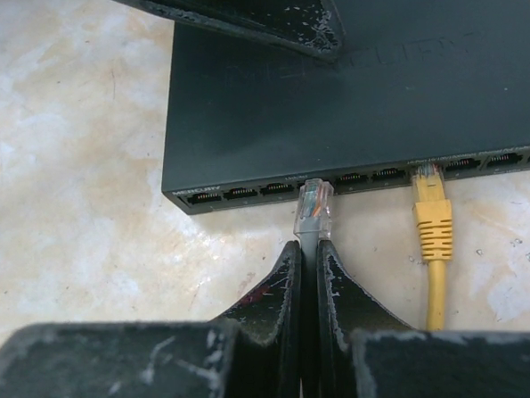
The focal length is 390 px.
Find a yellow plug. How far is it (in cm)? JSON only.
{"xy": [432, 210], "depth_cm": 13.8}
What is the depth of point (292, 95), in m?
0.15
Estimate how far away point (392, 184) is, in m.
0.16
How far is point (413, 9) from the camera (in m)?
0.16
